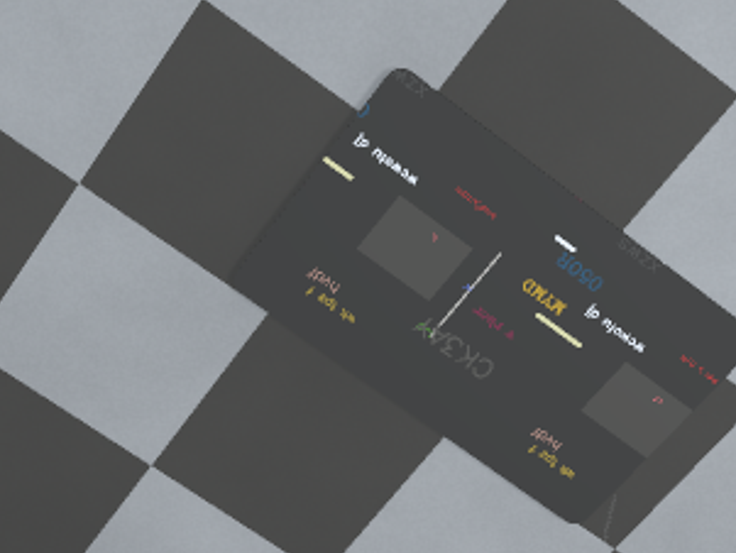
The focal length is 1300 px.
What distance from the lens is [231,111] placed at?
236 mm

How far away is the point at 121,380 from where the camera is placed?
0.850 ft

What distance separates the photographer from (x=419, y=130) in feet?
0.767

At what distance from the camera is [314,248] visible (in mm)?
244

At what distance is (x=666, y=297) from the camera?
242 mm

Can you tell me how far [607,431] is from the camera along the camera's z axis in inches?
9.97

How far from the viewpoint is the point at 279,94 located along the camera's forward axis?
234mm

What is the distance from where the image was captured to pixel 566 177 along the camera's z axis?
236 millimetres

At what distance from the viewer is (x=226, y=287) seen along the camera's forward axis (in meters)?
0.249
